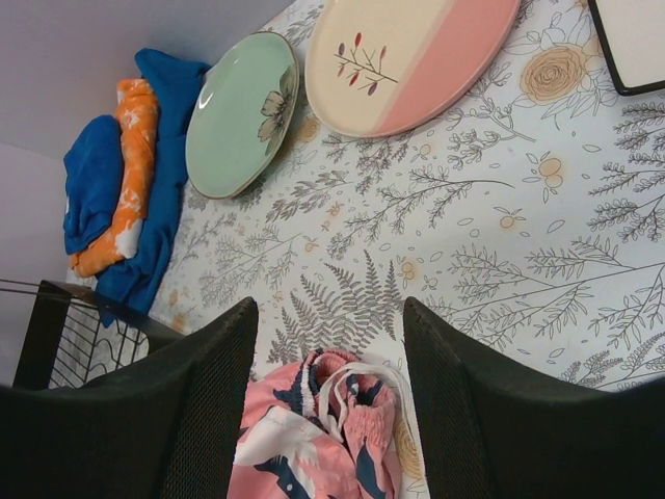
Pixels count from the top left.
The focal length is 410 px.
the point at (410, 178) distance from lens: 32.3 centimetres.
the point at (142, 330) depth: 42.9 centimetres.
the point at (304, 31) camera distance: 44.8 centimetres.
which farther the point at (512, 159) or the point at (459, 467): The point at (512, 159).
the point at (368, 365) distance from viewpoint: 29.4 centimetres.
